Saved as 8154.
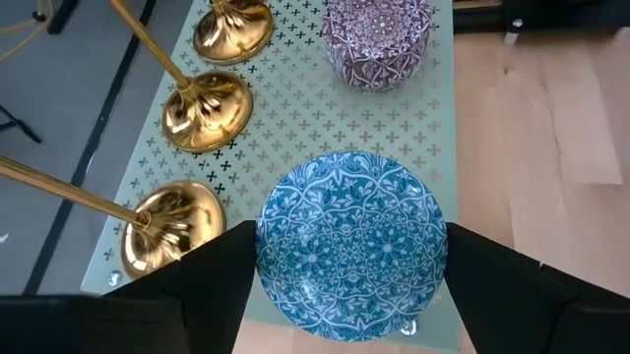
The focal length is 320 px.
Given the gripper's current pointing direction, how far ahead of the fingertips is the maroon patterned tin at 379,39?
About 91mm
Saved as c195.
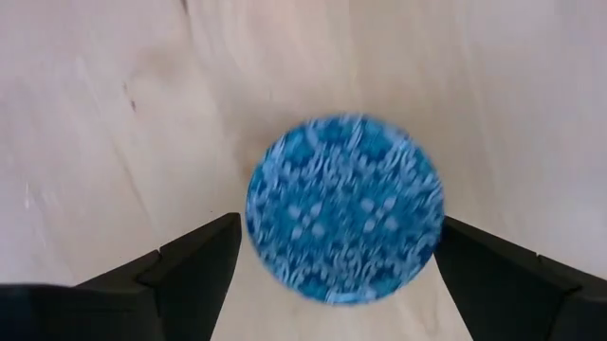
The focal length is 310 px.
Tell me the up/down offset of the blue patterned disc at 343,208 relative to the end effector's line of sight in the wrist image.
Up by 13mm
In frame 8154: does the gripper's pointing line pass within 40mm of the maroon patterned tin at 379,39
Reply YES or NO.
NO
